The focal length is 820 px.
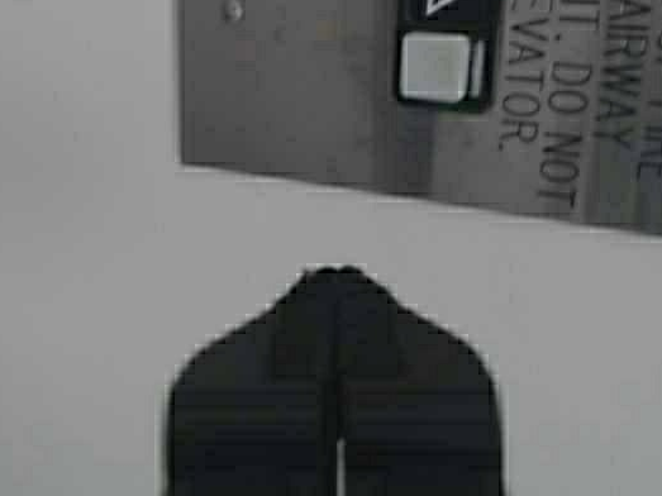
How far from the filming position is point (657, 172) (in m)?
0.251

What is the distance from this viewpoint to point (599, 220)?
0.870 ft

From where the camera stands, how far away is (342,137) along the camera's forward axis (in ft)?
0.980

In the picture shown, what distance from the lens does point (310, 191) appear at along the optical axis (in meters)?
0.313

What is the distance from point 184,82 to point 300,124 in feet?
0.172

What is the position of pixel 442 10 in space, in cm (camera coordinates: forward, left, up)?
(26.7, -3.7, 7.9)

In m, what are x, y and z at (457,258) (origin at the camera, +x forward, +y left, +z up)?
(0.294, -0.046, -0.004)

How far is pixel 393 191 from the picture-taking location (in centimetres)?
29.6

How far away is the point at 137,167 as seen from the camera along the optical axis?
0.342 metres

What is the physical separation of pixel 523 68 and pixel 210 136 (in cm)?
12.6

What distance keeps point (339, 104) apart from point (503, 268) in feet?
0.276

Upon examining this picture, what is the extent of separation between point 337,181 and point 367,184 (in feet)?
0.040

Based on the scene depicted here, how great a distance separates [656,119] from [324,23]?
0.119 m

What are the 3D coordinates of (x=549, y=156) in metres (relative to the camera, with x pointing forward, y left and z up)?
(0.267, -0.073, 0.031)

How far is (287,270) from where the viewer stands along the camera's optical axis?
323mm

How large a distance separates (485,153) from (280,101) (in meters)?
0.081

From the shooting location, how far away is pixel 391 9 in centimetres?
27.6

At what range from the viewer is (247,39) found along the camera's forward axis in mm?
304
